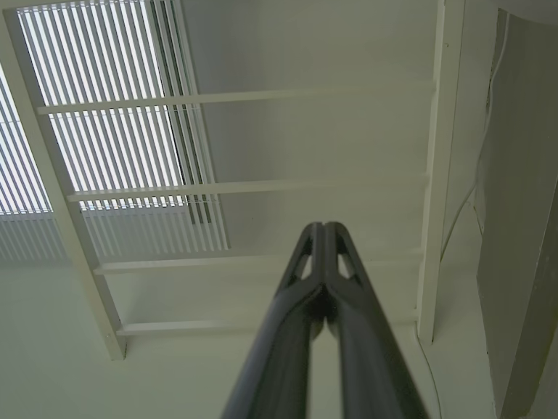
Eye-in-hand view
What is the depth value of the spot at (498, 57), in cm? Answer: 64.9 centimeters, roughly.
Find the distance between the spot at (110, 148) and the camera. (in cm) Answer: 89.3 centimeters.
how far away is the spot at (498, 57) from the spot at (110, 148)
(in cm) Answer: 88.1 centimeters
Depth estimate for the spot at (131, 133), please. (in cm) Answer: Somewhere near 87.6 centimeters.
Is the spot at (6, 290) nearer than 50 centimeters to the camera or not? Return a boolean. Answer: False
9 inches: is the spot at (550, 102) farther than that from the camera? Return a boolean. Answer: True
